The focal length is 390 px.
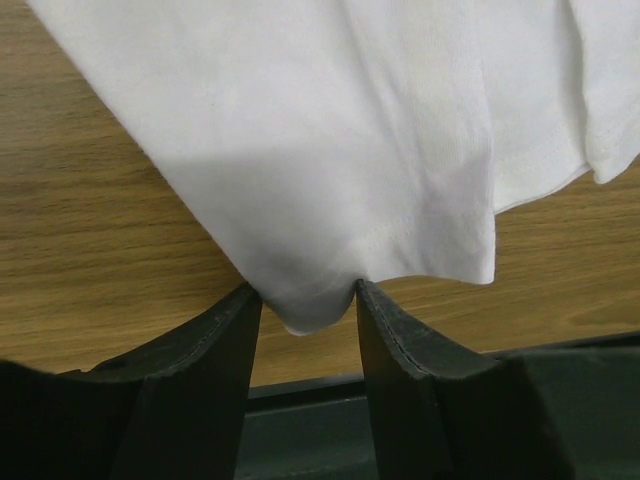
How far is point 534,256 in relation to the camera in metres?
0.168

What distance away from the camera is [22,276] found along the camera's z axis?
0.128 meters

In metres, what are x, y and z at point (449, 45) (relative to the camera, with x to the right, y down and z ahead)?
(0.033, -0.052, 0.102)

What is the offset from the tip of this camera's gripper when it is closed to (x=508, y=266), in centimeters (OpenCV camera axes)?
(8.6, -0.7, 1.8)

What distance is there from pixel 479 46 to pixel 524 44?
0.59 inches

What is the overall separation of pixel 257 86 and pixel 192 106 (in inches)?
0.70

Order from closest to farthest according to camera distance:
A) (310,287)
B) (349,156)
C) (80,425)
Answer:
(80,425) < (349,156) < (310,287)

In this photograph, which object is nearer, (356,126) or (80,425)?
(80,425)

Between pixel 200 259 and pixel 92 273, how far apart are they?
1.43 inches

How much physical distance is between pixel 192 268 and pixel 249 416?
0.308 ft

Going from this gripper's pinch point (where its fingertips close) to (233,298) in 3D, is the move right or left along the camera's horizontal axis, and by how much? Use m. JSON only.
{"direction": "left", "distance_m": 0.022}

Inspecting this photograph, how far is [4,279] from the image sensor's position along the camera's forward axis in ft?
0.419

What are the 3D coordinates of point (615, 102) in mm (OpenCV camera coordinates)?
(96, -47, 127)

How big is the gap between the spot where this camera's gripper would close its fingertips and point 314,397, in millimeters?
75

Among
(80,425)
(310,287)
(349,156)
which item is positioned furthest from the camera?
(310,287)

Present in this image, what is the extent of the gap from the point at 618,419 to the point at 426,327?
66 mm

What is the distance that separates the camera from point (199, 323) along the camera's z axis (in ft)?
0.329

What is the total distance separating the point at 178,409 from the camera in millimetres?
70

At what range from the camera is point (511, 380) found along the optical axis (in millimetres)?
37

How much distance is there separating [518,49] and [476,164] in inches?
1.34

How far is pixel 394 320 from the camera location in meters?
0.100

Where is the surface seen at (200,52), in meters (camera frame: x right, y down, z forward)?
(-0.030, -0.047, 0.095)

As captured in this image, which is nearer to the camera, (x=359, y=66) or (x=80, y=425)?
(x=80, y=425)

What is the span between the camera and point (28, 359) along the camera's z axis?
0.148 meters

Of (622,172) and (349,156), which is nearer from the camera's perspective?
(349,156)

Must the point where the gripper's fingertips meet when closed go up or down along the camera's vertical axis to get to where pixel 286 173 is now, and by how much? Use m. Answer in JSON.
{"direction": "up", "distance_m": 0.038}

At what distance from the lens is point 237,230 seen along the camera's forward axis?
0.126m
